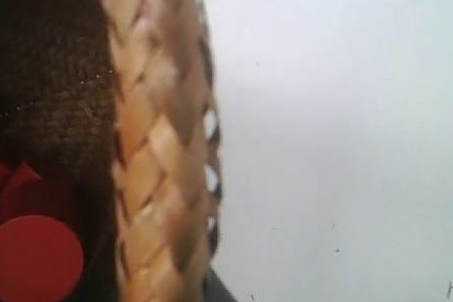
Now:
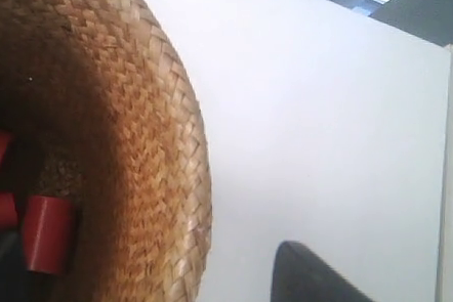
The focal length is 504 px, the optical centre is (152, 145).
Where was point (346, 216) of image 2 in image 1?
[433, 127]
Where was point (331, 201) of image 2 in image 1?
[417, 108]
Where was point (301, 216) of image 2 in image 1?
[380, 125]
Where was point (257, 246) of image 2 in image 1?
[324, 158]
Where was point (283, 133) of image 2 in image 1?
[368, 24]
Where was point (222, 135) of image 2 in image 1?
[294, 24]
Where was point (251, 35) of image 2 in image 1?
out of view
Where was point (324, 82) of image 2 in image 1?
out of view
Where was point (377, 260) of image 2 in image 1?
out of view
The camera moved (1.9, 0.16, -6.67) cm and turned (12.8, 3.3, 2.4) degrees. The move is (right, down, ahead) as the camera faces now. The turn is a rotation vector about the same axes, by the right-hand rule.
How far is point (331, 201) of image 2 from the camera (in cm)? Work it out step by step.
In image 1: (417, 108)
Lens distortion: small
Corrected for the turn = (417, 108) rotated by (-12.8, -3.3, -2.4) degrees = (383, 210)
Parallax in x = 383 - 331 = 52 px
Pixels from centre = 383 - 152 = 231 px
Depth = (focal length × move right - pixels from centre × move ahead) / parallax = (504 × 1.9 - 231 × (-6.67)) / 52 = (957.6 - (-1540.77)) / 52 = 2498.37 / 52 = 48.0 cm
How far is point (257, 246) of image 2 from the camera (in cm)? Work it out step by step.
In image 1: (324, 158)
Lens distortion: small
Corrected for the turn = (324, 158) rotated by (-12.8, -3.3, -2.4) degrees = (299, 265)
Parallax in x = 299 - 257 = 42 px
Pixels from centre = 299 - 152 = 147 px
Depth = (focal length × move right - pixels from centre × move ahead) / parallax = (504 × 1.9 - 147 × (-6.67)) / 42 = (957.6 - (-980.49)) / 42 = 1938.09 / 42 = 46.1 cm
